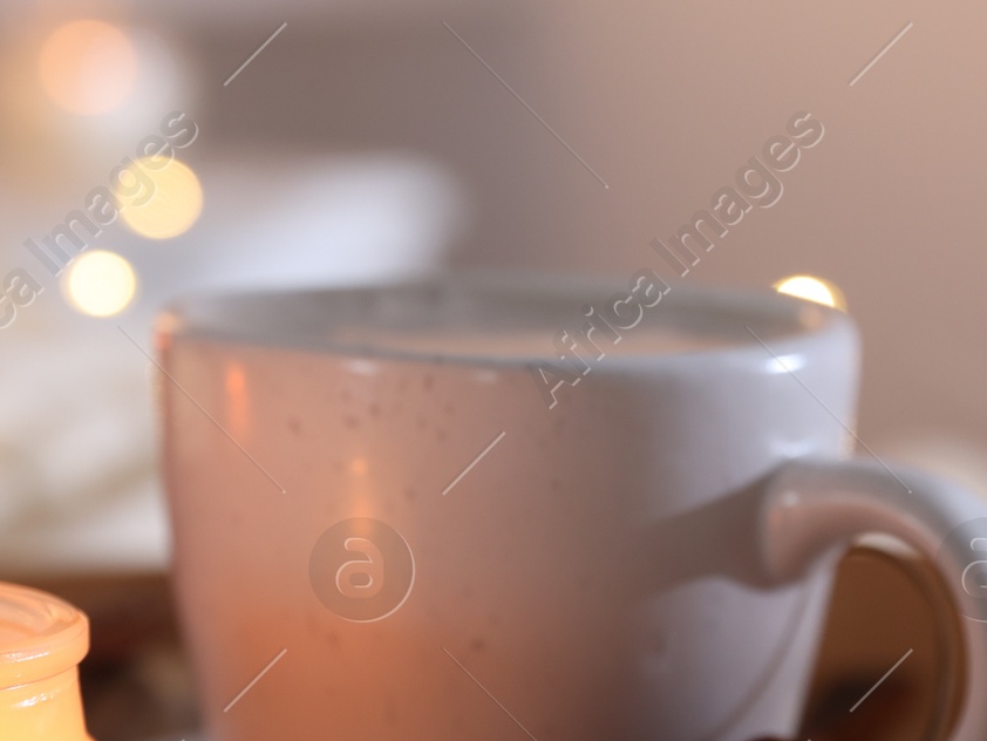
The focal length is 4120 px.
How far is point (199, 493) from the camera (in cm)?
54.8
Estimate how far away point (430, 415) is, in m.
0.518
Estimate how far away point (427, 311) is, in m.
0.595
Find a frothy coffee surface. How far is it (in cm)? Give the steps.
Pixel: (502, 323)
Edges: (181, 318), (822, 323)
Span in the image = √((822 - 181)² + (323 - 318)²) = 641 px
Actual span ≈ 9.1 cm
Depth = focal length · actual span / span in the image = 4120 · 9.1 / 641 = 58.5 cm
